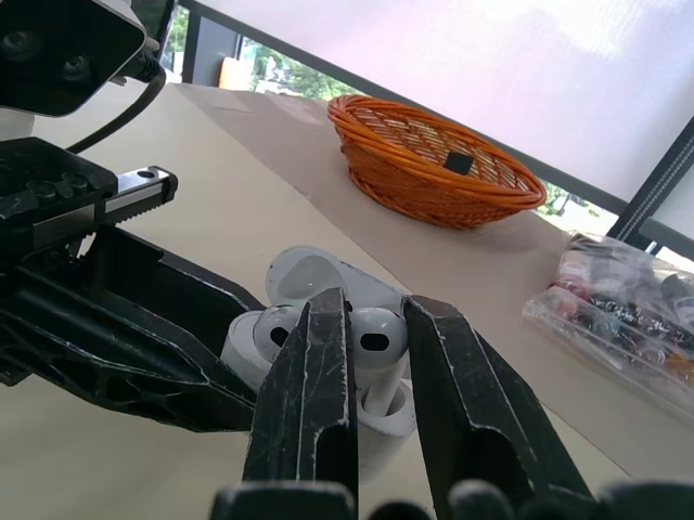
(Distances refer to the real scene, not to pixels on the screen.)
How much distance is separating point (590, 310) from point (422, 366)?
304mm

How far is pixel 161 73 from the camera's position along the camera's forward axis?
0.476 feet

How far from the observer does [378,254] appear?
36.0cm

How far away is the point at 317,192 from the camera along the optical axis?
0.425m

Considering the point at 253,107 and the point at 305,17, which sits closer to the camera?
the point at 253,107

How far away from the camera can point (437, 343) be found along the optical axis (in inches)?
2.97

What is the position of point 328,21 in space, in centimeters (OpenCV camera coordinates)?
(-4.6, -51.6, 89.6)

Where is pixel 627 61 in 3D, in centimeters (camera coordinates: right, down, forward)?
(42.5, -31.0, 64.1)

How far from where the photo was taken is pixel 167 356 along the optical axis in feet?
0.304

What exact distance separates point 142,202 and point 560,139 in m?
0.745

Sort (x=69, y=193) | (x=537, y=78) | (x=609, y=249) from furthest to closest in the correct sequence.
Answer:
(x=537, y=78) > (x=609, y=249) > (x=69, y=193)

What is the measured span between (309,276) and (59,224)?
64mm

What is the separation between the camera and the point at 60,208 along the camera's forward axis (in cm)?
10.4

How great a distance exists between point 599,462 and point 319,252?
0.227 metres

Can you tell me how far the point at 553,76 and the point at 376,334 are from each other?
0.768 m

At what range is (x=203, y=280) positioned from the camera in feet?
0.400

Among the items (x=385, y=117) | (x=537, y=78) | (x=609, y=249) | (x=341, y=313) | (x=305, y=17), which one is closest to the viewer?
(x=341, y=313)

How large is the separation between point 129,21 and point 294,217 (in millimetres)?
260

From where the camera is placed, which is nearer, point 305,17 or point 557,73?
point 557,73

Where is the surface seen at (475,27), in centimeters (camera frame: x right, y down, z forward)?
(22.4, -42.1, 74.9)

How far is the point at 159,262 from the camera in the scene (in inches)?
4.87

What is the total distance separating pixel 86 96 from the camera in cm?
11.5

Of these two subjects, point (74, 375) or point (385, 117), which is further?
point (385, 117)
